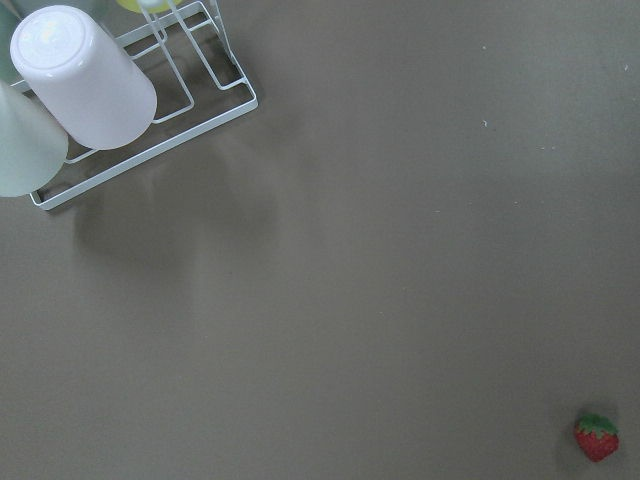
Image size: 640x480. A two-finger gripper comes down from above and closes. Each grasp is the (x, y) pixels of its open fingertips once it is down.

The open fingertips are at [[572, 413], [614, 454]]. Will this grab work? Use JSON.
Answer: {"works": true}

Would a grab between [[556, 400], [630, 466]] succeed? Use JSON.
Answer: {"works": true}

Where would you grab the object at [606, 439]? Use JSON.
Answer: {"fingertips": [[567, 413], [616, 455]]}

